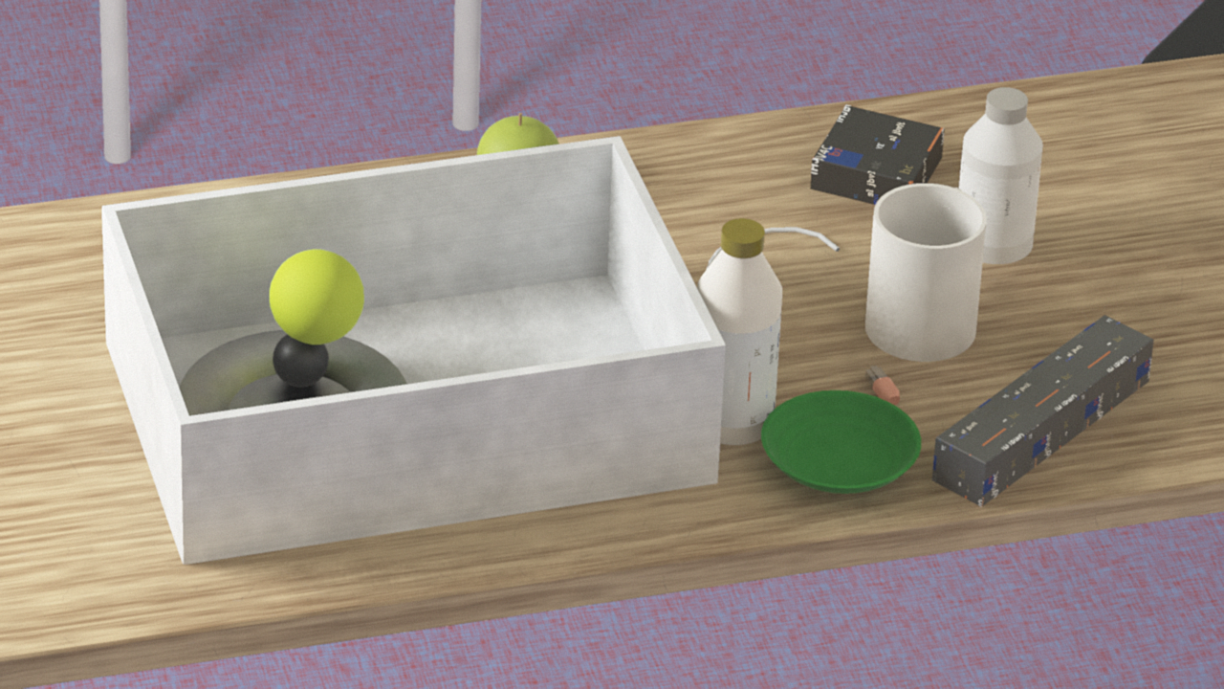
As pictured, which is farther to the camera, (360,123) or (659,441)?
(360,123)

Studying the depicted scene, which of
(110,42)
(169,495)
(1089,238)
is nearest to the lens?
(169,495)

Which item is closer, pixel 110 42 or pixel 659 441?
pixel 659 441

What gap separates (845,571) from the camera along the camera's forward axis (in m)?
4.967

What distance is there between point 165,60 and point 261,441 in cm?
225.3

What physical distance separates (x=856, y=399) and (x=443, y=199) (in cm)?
33.2

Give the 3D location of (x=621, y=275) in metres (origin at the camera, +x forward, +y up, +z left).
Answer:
(3.725, 0.050, -0.007)

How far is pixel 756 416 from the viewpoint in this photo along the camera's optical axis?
3601mm

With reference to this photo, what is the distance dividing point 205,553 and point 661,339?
14.88 inches

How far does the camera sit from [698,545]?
351.8 cm

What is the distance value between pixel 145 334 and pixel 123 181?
1.974m

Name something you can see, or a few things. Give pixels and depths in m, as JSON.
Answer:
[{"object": "box", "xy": [1041, 411], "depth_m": 3.589}, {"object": "ball", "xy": [316, 297], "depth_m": 3.569}]

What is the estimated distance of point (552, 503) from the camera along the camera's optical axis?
3.543 m

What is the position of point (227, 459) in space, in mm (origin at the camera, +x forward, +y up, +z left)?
(3440, -77, 258)

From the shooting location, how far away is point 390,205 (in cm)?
367.1

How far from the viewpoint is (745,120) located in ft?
12.922

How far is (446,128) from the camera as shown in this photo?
5557mm

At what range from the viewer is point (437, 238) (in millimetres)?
3701
